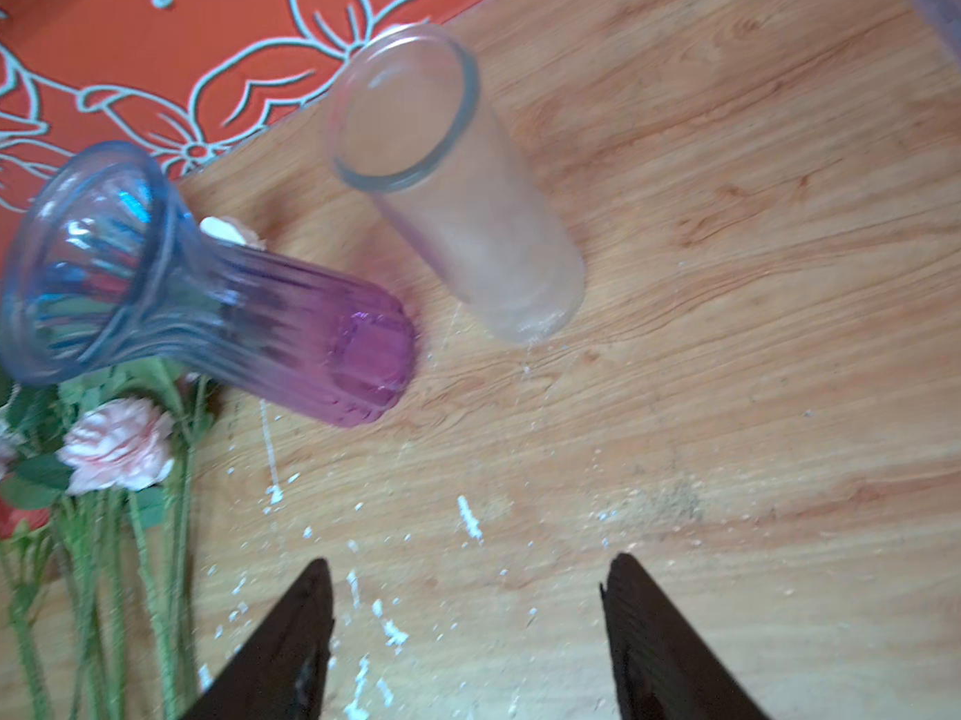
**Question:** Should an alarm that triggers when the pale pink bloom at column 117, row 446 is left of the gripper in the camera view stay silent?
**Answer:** No

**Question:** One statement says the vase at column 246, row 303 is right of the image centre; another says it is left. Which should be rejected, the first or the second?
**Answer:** The first

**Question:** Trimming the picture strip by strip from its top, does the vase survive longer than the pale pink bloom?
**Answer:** No

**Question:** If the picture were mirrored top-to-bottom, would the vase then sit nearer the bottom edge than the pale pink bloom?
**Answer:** Yes

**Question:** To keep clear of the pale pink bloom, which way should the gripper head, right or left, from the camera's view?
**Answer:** Right

